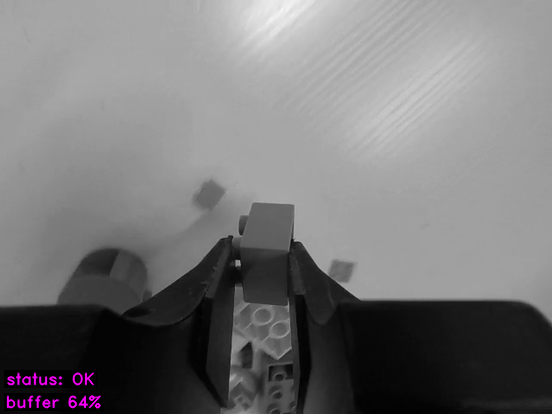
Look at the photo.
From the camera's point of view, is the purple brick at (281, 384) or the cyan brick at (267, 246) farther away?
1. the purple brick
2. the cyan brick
1
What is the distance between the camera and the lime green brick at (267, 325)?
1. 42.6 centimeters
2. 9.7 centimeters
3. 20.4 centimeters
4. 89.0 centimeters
3
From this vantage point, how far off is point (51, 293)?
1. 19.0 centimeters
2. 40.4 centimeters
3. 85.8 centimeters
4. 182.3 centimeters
1
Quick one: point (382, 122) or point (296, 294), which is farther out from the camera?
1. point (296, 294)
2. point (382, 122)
2
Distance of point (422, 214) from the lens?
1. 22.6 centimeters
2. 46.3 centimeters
1
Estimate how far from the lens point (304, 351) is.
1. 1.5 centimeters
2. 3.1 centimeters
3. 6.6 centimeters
3
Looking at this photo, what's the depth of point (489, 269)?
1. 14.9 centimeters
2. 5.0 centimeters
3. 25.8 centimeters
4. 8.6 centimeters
3
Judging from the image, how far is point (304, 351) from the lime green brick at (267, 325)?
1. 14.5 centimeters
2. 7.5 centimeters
1
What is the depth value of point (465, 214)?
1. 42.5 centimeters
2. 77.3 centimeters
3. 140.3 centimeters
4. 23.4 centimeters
4
